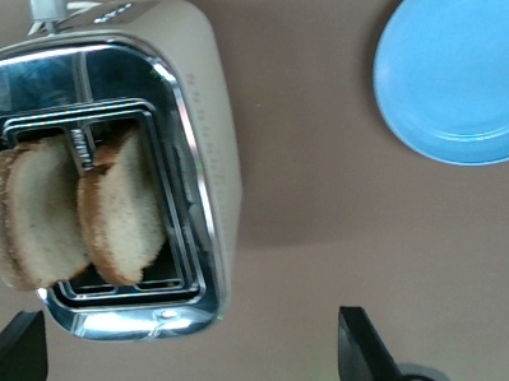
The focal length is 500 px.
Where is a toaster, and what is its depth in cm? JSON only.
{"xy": [98, 68], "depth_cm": 30.6}
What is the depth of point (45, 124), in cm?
32.6
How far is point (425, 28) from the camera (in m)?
0.446
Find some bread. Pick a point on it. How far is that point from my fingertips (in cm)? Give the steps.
Where the fingertips would meet: at (194, 318), depth ~ 16.4 cm
Bread: at (33, 235), depth ~ 31.9 cm
Forward = object depth - fingertip depth = 31.9 - 16.4 = 15.5 cm
Right of the fingertips ~ -11.4 cm
Down from the fingertips ~ 0.5 cm
Distance = sqrt(forward**2 + right**2 + down**2) = sqrt(15.5**2 + (-11.4)**2 + 0.5**2) = 19.2 cm
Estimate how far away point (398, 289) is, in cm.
57.7
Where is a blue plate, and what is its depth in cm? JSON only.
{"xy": [493, 55], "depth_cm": 45.2}
